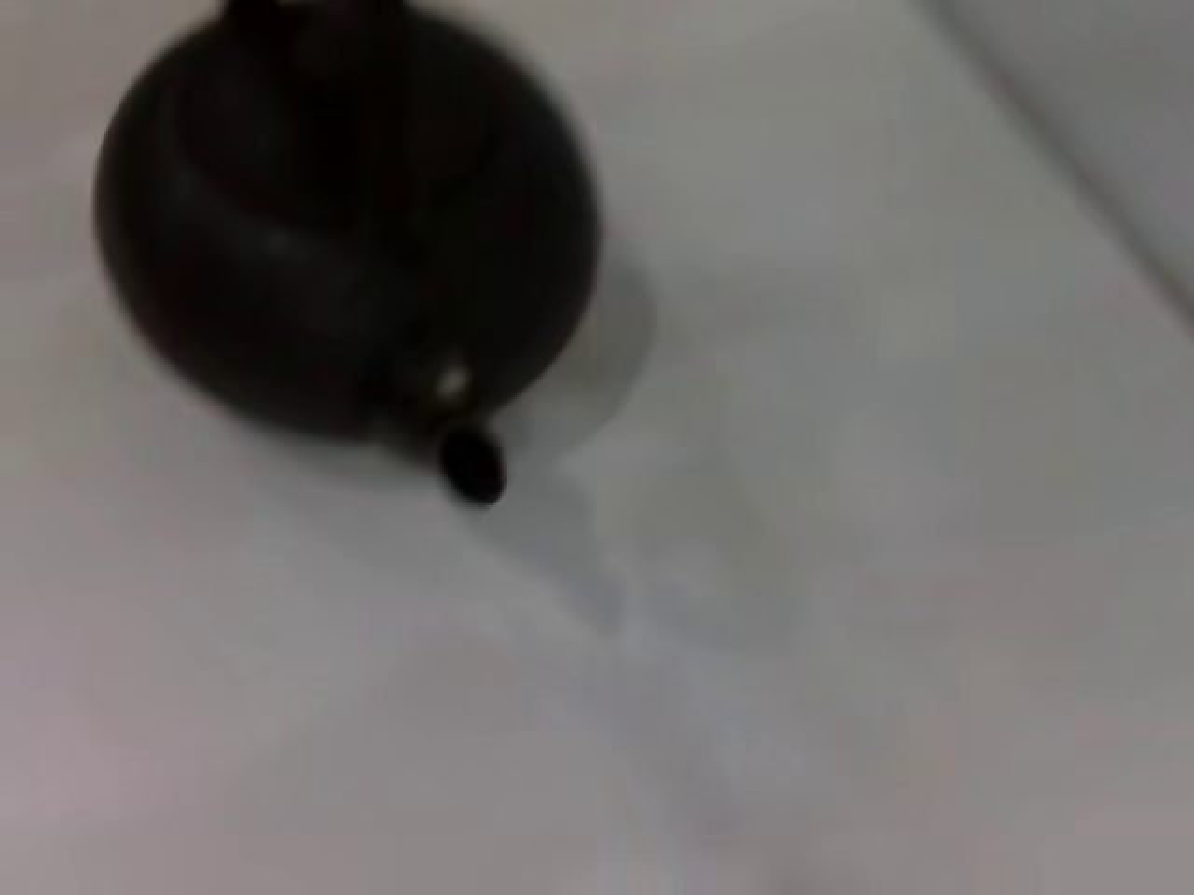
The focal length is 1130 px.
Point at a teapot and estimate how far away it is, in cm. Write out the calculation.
Location: (347, 207)
Edge pixels: (110, 125), (584, 311)
Apparent size = sqrt((584 - 110)^2 + (311 - 125)^2) = 509 px
Real size ≈ 11.6 cm
Depth = focal length * real size / apparent size = 1130 * 11.6 / 509 = 25.8 cm
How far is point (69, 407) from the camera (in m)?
0.30
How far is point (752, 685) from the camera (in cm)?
28.5
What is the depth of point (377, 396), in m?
0.25
